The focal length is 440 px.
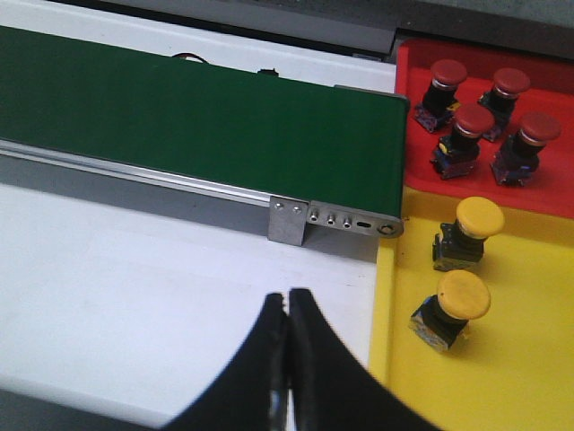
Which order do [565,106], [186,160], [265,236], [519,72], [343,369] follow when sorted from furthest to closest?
[565,106] > [519,72] > [265,236] > [186,160] > [343,369]

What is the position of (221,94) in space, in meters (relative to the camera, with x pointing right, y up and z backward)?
(-0.062, 0.109, -0.438)

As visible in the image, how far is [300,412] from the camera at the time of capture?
0.07m

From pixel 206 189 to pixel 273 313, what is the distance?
29.2 cm

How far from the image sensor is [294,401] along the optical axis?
9.2cm

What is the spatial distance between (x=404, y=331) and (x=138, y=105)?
0.32 meters

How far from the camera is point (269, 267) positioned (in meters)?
0.41

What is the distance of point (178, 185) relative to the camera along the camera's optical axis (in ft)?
1.25

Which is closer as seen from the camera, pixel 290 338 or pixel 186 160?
pixel 290 338

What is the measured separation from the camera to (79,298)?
382 millimetres

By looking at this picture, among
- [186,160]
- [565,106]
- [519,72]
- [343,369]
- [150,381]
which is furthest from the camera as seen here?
[565,106]

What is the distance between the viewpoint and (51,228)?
0.42 meters

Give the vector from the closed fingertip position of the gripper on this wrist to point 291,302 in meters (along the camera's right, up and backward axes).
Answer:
(-0.001, 0.009, 0.011)

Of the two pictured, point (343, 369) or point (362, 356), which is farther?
point (362, 356)

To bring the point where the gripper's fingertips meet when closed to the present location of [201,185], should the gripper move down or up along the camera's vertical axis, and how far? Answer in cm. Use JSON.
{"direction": "up", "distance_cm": 4.9}

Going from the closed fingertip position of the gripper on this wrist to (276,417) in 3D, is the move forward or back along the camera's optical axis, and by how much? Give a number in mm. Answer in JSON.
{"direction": "back", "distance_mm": 53}

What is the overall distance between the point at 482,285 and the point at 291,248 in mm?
171

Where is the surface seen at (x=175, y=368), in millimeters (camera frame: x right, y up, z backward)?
(-87, -130, -353)

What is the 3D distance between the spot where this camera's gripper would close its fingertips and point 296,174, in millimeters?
276

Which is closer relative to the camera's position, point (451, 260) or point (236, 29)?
point (451, 260)

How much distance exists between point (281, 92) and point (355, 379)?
15.73 inches

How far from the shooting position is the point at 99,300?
0.38 meters

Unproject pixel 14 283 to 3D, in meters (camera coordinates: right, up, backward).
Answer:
(-0.234, -0.068, -0.387)

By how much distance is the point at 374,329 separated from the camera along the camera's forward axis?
360 mm

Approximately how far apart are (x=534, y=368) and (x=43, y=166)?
49.9 cm

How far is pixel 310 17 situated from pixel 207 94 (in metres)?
0.22

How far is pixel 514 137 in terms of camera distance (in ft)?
1.49
